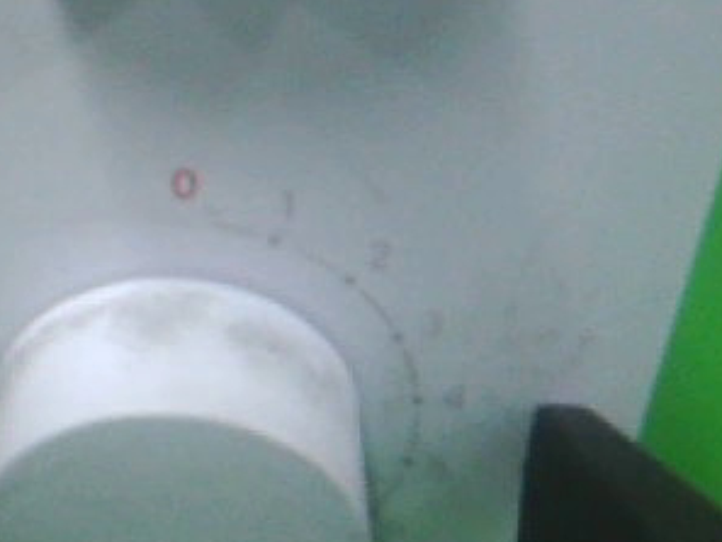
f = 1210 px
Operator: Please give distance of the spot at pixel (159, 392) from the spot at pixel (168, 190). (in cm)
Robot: 1.8 cm.
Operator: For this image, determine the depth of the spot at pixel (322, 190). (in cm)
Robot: 10.8 cm.
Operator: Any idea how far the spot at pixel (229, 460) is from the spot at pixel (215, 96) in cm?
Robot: 3.1 cm.
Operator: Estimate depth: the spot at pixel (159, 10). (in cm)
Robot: 9.6 cm.
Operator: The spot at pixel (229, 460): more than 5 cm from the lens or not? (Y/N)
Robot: Y.
